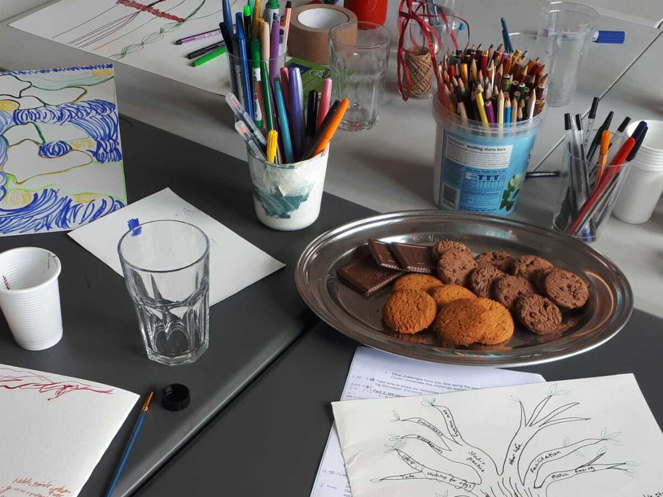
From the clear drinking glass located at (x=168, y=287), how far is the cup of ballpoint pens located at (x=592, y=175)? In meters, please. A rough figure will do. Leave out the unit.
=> 0.48
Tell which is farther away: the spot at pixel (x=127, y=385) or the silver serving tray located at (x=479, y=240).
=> silver serving tray located at (x=479, y=240)
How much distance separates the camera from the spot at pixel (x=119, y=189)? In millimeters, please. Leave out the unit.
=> 1212
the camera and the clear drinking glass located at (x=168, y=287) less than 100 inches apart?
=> Yes
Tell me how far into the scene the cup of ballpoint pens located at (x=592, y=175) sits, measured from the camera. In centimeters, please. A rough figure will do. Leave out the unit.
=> 116
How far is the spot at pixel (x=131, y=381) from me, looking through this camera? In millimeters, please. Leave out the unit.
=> 998
